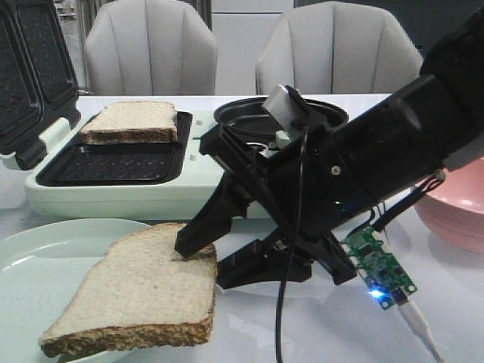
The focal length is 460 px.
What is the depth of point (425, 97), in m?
0.27
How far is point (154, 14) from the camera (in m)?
1.80
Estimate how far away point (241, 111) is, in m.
0.63
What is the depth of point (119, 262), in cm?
36.7
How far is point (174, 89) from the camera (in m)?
1.82
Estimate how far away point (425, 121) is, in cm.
26.7
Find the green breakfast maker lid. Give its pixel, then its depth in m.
(6, 62), 0.466 m
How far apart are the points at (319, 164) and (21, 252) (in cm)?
28.1
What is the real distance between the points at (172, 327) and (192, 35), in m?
1.63
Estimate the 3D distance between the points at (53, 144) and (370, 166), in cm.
37.2
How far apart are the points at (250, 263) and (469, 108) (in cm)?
18.3
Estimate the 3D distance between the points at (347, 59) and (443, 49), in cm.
118.6
